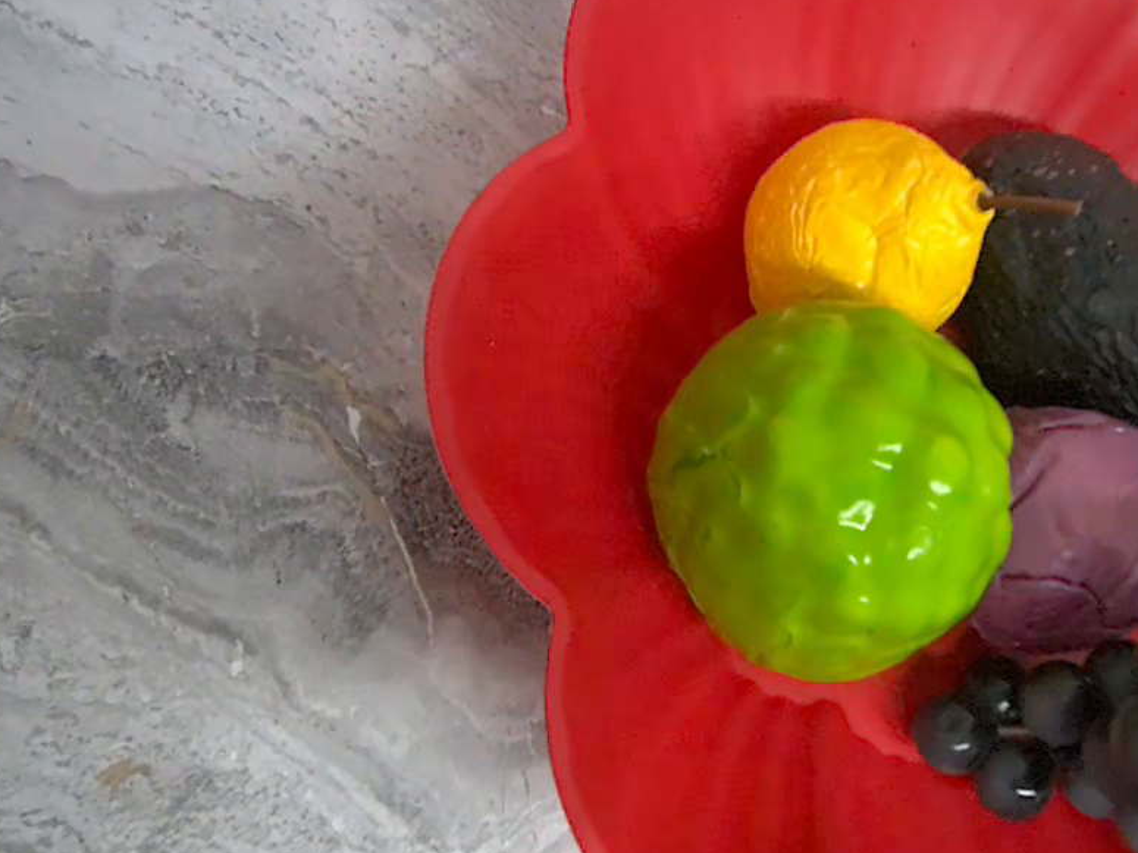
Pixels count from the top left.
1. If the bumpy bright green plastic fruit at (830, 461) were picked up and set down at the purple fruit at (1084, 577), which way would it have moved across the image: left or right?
Right.
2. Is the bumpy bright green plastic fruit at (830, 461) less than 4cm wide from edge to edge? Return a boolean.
False
